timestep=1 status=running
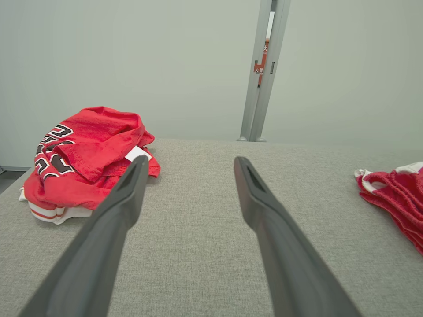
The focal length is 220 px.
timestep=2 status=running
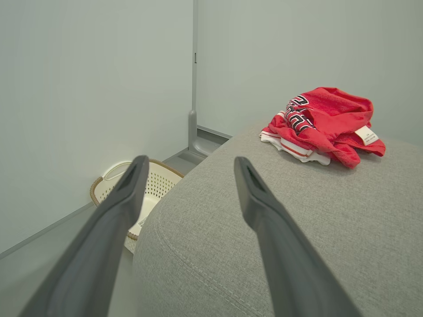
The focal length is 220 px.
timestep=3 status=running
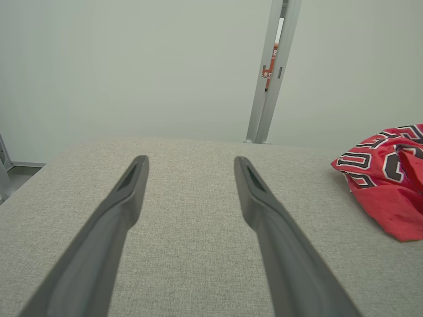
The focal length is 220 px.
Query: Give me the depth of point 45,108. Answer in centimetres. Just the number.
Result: 68.3
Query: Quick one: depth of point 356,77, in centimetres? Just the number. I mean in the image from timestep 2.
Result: 72.1
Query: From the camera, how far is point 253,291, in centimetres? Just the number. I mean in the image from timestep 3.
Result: 21.0
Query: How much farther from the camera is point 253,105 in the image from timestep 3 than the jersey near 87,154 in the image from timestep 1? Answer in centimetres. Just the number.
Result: 47.0
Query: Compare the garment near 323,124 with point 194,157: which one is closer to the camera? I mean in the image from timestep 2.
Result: garment near 323,124
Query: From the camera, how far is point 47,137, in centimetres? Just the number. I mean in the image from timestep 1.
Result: 28.6
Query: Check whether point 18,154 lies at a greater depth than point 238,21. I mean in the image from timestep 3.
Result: yes
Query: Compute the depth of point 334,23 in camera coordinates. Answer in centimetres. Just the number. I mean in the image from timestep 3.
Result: 64.7
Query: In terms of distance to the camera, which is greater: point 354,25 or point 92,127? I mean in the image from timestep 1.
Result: point 354,25
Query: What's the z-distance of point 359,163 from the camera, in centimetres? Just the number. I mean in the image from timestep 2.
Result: 35.5
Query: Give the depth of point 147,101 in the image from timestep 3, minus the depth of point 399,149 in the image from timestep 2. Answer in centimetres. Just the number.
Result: 27.7
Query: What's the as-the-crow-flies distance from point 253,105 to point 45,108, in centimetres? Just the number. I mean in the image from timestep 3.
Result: 73.3
